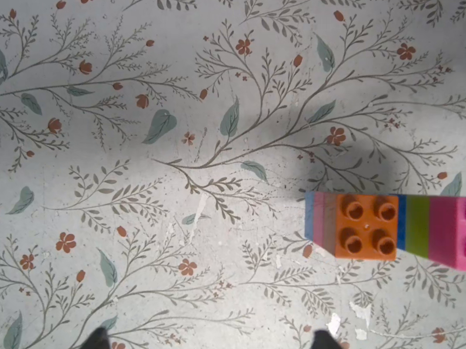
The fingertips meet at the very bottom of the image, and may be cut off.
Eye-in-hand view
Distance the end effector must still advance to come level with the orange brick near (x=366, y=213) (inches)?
Still 2.6 inches.
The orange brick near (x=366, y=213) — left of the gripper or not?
no
